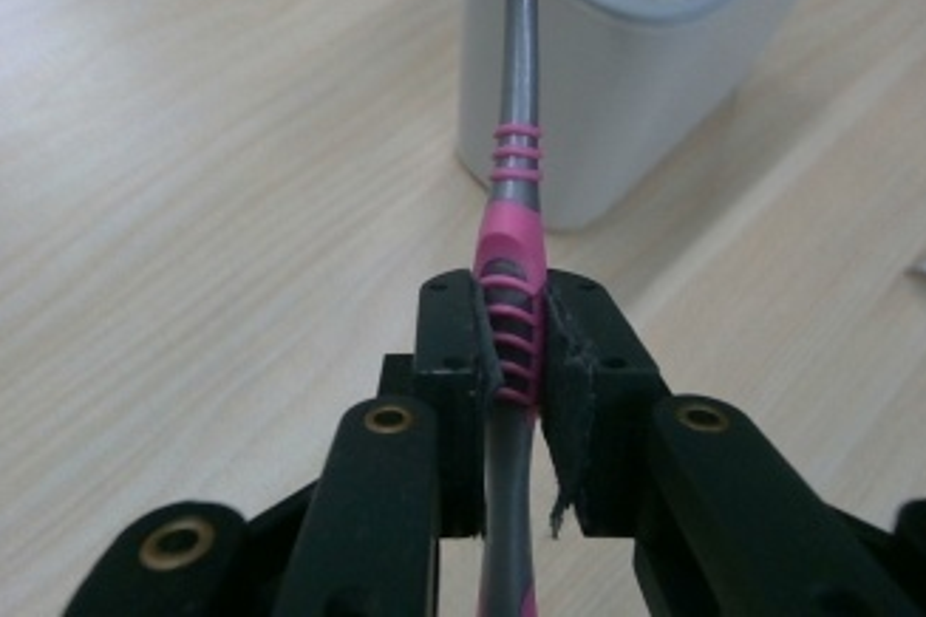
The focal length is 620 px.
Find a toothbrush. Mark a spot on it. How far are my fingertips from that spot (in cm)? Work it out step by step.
Where the fingertips would meet: pixel (511, 318), depth: about 11.4 cm
Toothbrush: pixel (511, 250), depth: about 9.9 cm
Forward = object depth - fingertip depth = 9.9 - 11.4 = -1.5 cm
Right of the fingertips: about -0.1 cm
Down from the fingertips: about -1.2 cm
Distance = sqrt(forward^2 + right^2 + down^2) = sqrt((-1.5)^2 + (-0.1)^2 + (-1.2)^2) = 1.9 cm
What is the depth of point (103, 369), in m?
0.215
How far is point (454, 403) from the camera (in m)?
0.075
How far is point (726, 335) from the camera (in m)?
0.234
